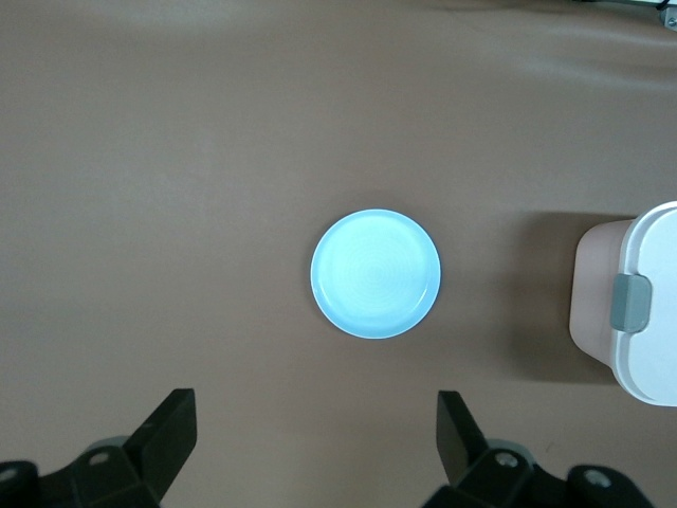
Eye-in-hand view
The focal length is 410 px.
what depth is the spot at x=651, y=126 at
=> 60cm
For this image, determine the depth of the spot at x=161, y=125.
=> 58cm
Looking at this photo, what's the depth of the spot at x=318, y=181?
=> 59cm
If you measured straight from the spot at x=651, y=126 to the spot at x=318, y=181 with a ruler, what would you get?
=> 50cm
For this image, determine the depth of the spot at x=291, y=277.
=> 60cm
How far does the spot at x=241, y=327 lie from the point of view of this shot?
=> 60cm
What distance is the spot at x=164, y=195 from the camera at?
=> 59cm
